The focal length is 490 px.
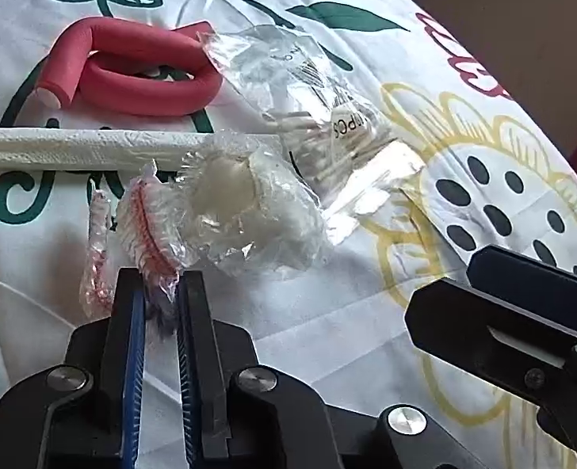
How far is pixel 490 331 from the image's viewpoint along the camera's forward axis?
106 mm

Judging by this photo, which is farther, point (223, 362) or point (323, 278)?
point (323, 278)

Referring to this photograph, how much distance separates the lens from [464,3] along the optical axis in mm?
1104

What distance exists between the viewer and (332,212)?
0.197 m

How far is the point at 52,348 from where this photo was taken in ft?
0.408

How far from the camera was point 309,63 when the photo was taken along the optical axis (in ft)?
0.691

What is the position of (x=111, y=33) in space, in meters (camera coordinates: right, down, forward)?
(-0.068, -0.080, 0.172)

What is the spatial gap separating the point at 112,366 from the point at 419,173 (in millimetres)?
194

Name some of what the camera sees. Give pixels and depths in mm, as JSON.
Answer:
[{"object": "rolled white paper towel", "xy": [69, 145], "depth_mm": 151}, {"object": "bent pink foam roller", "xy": [140, 70], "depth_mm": 192}]

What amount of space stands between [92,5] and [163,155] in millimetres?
116

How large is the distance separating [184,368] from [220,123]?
0.138 metres

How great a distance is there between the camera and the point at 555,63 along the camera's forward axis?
97.1 centimetres

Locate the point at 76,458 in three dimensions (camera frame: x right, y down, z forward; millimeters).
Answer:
(-31, 37, 67)

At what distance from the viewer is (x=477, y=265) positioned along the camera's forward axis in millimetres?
176

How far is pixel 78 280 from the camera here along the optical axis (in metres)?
0.139

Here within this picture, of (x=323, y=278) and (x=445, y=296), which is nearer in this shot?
(x=445, y=296)

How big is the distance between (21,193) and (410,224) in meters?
0.162

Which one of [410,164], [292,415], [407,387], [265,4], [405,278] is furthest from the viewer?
[265,4]
